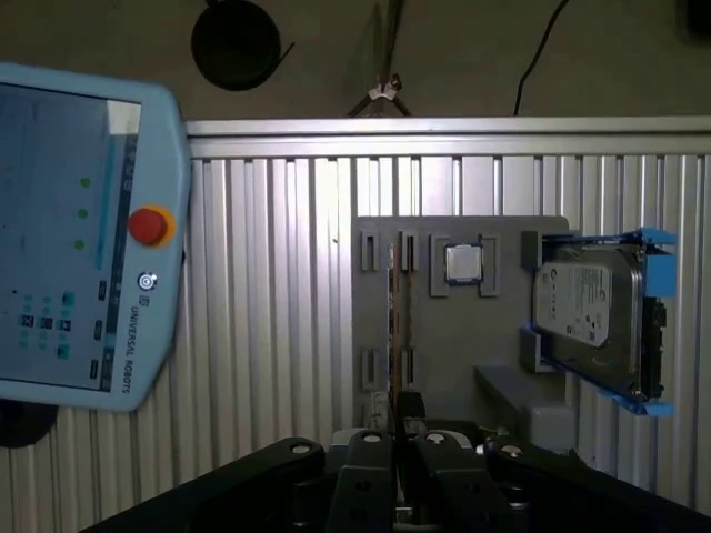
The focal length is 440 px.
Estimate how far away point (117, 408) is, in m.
0.393
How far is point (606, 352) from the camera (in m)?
0.304
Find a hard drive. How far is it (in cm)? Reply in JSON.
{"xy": [601, 288], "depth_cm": 30.8}
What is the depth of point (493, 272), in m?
0.408
